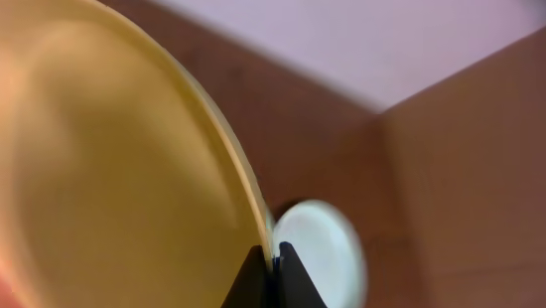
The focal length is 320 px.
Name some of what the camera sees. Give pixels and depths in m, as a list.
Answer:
- pale yellow plate (88, 163): 0.125 m

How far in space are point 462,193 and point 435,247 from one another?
0.124m

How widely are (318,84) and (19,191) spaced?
656 millimetres

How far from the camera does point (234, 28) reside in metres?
0.578

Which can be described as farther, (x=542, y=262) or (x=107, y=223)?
(x=542, y=262)

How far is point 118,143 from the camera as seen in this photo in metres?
0.120

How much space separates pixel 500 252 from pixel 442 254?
0.325 feet

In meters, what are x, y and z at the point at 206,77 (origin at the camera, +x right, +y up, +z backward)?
(-0.109, 0.125, -0.519)

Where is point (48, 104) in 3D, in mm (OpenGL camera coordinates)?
(-92, 20, -127)

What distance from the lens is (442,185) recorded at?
68.4 centimetres

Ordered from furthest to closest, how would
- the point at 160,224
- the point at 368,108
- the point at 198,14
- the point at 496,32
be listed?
the point at 368,108
the point at 496,32
the point at 198,14
the point at 160,224

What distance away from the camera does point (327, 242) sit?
53.5cm

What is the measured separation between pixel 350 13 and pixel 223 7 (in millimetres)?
221

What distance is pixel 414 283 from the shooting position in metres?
0.646

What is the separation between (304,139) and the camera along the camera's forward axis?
0.614 metres

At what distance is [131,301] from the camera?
11.9cm

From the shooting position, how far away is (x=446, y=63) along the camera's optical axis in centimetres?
70.2

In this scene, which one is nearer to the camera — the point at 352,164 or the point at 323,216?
the point at 323,216
